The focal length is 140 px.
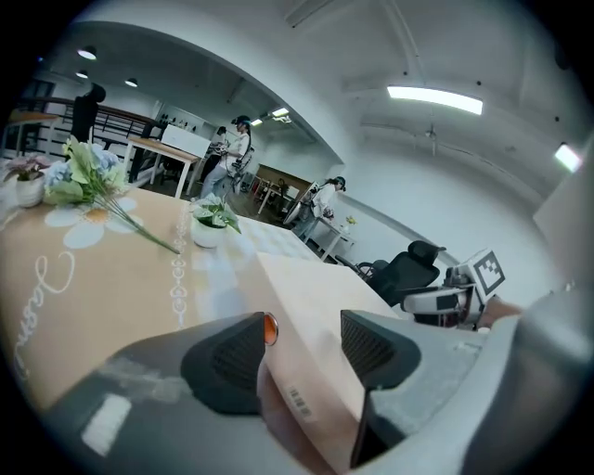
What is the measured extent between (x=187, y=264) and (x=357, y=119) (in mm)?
3807

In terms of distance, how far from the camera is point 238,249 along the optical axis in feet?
0.89

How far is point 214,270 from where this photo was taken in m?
0.18

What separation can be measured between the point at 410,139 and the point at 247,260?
3.49 m

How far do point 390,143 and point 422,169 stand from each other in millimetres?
963

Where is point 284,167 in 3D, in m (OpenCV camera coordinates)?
(-0.650, -2.742, 4.738)

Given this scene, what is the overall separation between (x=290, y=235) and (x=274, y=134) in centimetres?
645.3

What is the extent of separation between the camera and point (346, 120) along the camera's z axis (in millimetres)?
2291

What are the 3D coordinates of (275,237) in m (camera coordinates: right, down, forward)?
(-0.086, -0.017, 0.439)

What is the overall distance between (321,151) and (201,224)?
4443mm

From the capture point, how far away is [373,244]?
2535mm

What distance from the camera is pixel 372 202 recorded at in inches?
101.46

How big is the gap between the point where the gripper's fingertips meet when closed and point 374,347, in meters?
0.06

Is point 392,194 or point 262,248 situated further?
point 392,194

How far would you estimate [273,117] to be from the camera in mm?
3436

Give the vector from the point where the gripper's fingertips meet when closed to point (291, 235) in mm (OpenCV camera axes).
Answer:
(-49, -82, 440)

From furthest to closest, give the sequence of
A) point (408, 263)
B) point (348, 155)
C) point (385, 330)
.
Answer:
point (348, 155)
point (408, 263)
point (385, 330)

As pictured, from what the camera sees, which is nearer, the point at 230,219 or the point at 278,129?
the point at 230,219

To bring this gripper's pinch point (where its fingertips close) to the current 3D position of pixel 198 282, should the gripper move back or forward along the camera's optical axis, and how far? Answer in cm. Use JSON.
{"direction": "forward", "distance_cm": 4.1}

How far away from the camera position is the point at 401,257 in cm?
101.3

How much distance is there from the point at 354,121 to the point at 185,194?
3.68 m

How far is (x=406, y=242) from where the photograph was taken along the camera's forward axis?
2.15 meters

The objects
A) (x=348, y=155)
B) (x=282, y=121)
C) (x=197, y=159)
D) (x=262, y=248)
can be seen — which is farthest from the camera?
(x=282, y=121)

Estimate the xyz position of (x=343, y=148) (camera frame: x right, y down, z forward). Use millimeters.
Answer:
(905, -2043, 2661)

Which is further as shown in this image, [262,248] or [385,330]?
[262,248]

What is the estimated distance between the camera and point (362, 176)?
2.76 metres

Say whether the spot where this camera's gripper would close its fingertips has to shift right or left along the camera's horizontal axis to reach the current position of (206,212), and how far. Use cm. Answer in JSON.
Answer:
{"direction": "left", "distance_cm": 14.9}
